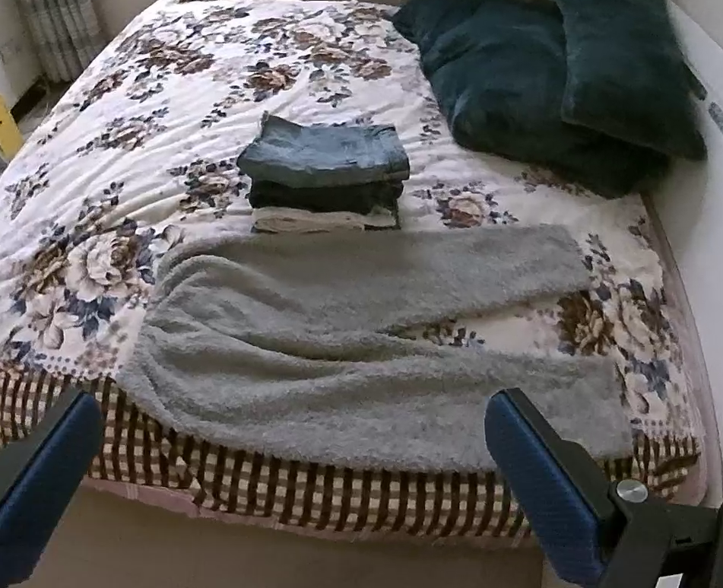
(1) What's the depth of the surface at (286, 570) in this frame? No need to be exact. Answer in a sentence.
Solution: I'd say 0.92 metres.
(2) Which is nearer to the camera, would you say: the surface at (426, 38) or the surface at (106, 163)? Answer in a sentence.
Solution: The closer one is the surface at (106, 163).
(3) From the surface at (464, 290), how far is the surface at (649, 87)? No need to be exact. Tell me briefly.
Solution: Somewhere around 0.67 metres.
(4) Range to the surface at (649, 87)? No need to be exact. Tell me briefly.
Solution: Estimated at 0.87 metres.
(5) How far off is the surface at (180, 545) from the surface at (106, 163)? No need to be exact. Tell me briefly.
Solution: Just about 0.94 metres.
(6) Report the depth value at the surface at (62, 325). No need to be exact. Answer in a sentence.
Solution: That's 0.74 metres.
